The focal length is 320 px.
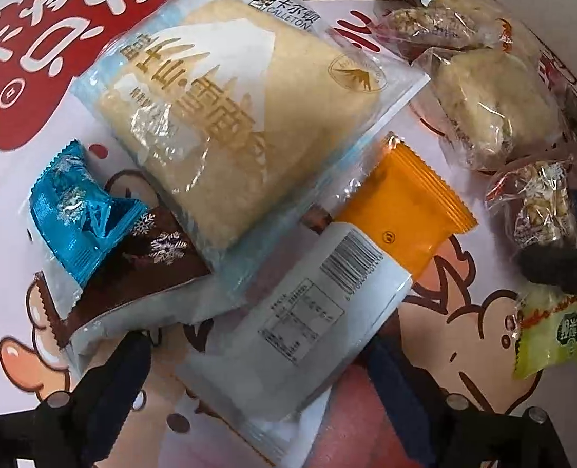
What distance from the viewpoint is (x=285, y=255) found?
0.415ft

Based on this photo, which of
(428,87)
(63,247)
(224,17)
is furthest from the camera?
(428,87)

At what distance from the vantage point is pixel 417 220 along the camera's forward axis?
0.375ft

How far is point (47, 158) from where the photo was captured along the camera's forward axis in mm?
132

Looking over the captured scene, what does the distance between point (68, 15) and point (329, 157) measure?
24.5 centimetres

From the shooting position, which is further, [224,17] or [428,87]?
[428,87]

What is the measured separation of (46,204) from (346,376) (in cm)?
14.3

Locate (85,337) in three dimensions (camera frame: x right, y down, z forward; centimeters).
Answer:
(-7.6, 3.9, 9.7)

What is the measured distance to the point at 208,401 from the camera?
0.330ft

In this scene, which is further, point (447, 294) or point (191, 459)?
point (447, 294)

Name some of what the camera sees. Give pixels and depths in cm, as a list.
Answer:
- large bread packet [226, 109]: 10.8 cm
- grey-and-orange packet [324, 306]: 10.4 cm
- brown packet [144, 273]: 10.3 cm
- blue packet [76, 214]: 9.9 cm

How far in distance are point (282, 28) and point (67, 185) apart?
0.372ft

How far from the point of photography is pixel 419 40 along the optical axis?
0.138 meters

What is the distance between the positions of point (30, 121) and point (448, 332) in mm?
257

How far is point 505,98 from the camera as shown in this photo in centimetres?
12.3

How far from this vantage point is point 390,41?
15.3 cm

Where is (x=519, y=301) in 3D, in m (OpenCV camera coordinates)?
(0.122, 0.032, 0.129)

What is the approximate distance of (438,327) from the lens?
124 mm
